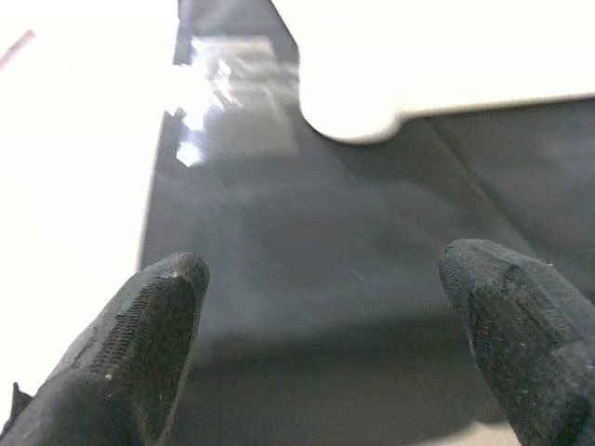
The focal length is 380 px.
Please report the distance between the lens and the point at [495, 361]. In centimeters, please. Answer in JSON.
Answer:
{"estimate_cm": 7.4}
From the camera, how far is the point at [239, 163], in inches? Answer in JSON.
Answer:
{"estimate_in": 8.8}
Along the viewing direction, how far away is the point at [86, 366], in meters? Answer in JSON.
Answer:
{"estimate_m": 0.059}
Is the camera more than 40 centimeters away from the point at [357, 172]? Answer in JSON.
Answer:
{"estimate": false}
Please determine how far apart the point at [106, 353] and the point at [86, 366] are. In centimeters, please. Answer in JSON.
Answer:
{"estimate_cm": 0.3}
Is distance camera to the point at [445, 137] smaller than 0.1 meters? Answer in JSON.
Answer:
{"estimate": false}
